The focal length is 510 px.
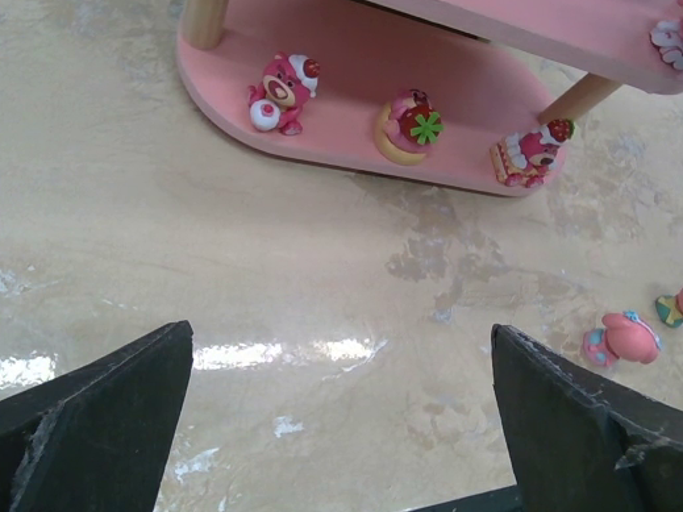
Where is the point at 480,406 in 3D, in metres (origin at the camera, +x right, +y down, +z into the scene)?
(0.114, 0.123, 0.414)

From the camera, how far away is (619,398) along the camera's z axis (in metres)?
0.089

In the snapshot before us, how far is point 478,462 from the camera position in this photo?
394mm

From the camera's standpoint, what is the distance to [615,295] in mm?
520

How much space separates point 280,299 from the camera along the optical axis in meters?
0.384

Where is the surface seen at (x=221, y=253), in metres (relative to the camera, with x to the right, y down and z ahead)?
(-0.087, -0.002, 0.379)

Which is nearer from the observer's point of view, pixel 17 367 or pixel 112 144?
pixel 17 367

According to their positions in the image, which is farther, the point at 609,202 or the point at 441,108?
the point at 609,202

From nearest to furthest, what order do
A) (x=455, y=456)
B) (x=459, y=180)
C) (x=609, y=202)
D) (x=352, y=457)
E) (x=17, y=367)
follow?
(x=17, y=367), (x=352, y=457), (x=455, y=456), (x=459, y=180), (x=609, y=202)

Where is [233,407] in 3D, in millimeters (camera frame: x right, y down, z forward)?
(-71, 100, 344)

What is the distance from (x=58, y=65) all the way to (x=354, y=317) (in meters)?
0.290

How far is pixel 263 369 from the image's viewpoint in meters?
0.361

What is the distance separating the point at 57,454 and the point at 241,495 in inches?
10.54

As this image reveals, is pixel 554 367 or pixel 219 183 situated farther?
pixel 219 183

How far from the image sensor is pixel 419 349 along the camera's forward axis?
1.349 ft

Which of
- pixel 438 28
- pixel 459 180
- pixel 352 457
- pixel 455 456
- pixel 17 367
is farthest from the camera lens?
pixel 438 28

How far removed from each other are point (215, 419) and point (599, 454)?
0.295 m

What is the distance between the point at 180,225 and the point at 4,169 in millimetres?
116

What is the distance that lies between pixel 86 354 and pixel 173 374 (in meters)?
0.221

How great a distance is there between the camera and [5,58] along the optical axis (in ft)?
1.221

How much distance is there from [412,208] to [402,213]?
0.51 inches

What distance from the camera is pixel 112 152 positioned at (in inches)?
14.83

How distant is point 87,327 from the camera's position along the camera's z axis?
329 mm
